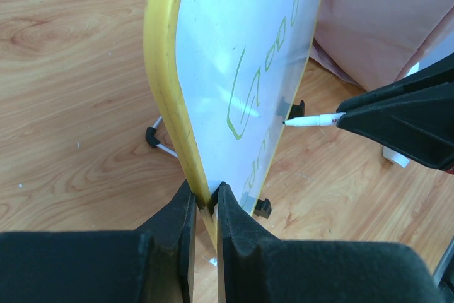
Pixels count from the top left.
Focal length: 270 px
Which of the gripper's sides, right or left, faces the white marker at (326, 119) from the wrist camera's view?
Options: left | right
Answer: right
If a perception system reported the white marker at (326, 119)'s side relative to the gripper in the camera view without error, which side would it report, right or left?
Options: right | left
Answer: right
